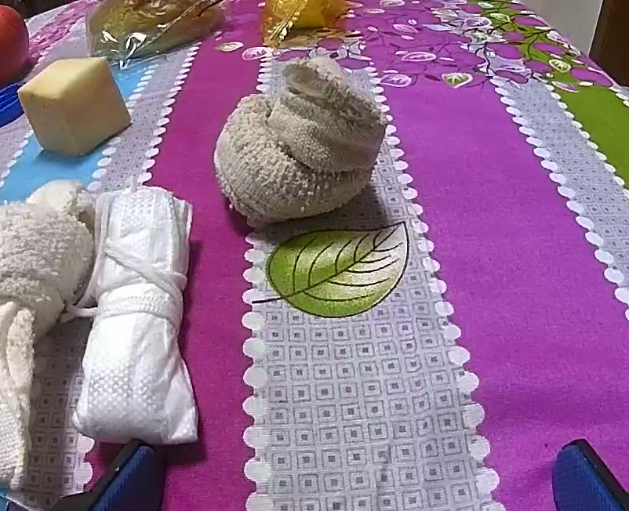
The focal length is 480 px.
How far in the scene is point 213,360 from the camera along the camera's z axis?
0.130m

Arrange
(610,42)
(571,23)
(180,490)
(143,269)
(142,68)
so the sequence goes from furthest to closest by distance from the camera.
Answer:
(571,23) → (610,42) → (142,68) → (143,269) → (180,490)

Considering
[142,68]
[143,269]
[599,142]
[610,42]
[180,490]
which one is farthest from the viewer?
[610,42]

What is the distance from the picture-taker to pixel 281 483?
0.104 metres

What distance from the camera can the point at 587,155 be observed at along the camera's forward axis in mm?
187

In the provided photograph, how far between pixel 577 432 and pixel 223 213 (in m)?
0.134

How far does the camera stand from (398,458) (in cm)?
10.7

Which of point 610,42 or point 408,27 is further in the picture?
point 610,42

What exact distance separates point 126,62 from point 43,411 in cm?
24.3

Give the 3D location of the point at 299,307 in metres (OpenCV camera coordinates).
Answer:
(-0.004, 0.015, 0.139)

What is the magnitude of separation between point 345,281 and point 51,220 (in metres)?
0.090

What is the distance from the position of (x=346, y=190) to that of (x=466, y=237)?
0.142 feet

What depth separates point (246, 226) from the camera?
165 millimetres

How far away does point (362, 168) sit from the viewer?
0.144m

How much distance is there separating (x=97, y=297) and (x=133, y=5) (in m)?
0.242

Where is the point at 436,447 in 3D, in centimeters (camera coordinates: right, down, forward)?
(2.9, 4.6, 10.7)

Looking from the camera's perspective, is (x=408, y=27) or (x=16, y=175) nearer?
(x=16, y=175)

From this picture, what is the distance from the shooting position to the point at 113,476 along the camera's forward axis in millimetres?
88

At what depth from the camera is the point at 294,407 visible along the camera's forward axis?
0.388 ft

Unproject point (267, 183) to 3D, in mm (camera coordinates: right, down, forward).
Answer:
(-14, -22, 143)

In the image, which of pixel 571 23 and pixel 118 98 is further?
pixel 571 23

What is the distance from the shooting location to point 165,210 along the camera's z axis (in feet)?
0.457

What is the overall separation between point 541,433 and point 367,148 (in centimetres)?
9.3
